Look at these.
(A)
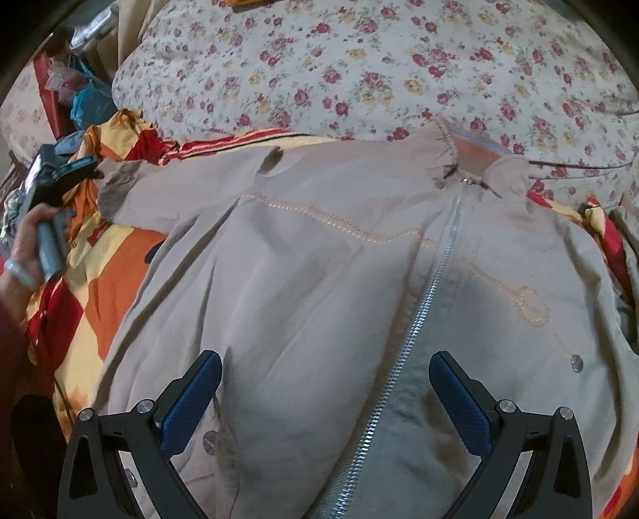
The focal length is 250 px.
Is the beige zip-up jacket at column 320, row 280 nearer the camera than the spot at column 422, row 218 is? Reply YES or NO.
YES
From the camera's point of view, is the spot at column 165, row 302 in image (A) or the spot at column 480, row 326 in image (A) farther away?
spot at column 165, row 302 in image (A)
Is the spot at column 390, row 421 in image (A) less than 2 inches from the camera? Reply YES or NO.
NO
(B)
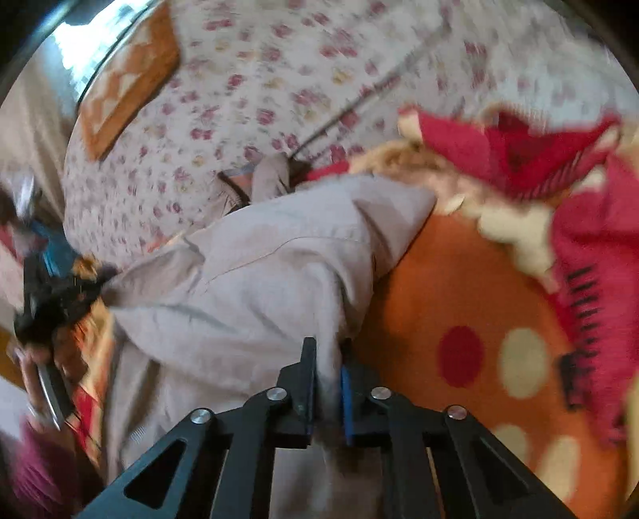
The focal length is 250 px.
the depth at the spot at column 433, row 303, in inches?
5.6
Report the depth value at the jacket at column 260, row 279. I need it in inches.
6.4
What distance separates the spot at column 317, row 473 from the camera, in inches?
3.9
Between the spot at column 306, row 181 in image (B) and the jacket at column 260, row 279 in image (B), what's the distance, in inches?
7.5
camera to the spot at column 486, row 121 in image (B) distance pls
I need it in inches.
7.3
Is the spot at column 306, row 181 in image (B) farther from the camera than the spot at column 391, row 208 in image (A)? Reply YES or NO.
YES
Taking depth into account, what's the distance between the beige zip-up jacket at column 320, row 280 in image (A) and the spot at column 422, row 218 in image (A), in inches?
4.3
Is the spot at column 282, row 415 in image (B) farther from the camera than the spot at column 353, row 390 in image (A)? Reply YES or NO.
NO
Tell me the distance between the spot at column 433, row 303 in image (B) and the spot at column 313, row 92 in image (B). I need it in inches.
12.2
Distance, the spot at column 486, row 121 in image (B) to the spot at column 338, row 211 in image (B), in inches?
8.6
